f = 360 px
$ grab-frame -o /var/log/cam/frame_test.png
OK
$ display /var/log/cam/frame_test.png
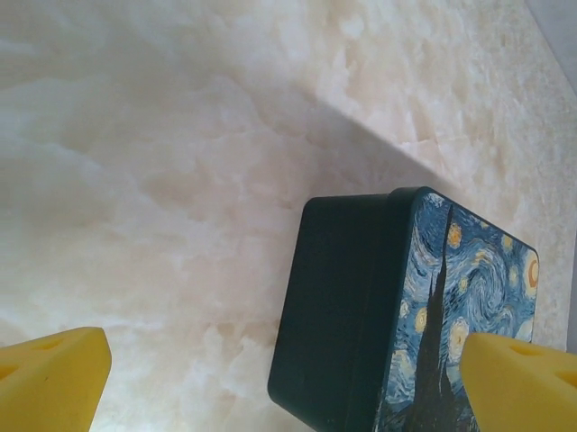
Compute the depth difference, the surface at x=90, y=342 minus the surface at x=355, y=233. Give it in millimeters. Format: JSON {"value_mm": -91}
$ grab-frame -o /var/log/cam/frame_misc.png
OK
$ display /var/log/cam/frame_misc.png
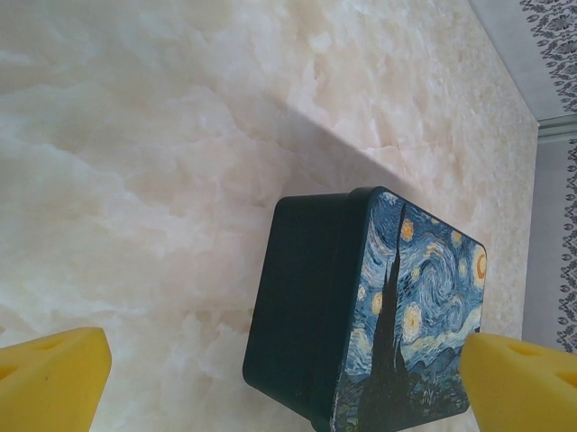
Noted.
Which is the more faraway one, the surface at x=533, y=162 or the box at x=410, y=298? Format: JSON {"value": "surface at x=533, y=162"}
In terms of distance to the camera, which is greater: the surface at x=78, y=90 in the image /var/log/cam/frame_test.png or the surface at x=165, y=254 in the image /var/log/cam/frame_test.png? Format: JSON {"value": "surface at x=165, y=254 in the image /var/log/cam/frame_test.png"}
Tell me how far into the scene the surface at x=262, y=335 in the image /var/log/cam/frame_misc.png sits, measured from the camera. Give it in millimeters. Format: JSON {"value_mm": 211}
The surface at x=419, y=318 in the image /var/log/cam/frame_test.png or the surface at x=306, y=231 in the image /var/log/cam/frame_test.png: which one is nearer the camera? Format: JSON {"value": "surface at x=419, y=318 in the image /var/log/cam/frame_test.png"}
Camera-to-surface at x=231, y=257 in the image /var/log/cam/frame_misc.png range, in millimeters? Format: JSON {"value_mm": 212}
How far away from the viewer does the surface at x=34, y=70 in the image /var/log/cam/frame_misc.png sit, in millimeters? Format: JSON {"value_mm": 147}
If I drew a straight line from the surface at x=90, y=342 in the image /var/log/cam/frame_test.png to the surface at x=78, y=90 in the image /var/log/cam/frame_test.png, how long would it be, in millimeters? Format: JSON {"value_mm": 104}
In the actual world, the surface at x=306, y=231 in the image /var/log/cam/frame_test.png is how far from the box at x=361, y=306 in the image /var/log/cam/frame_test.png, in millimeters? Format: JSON {"value_mm": 61}
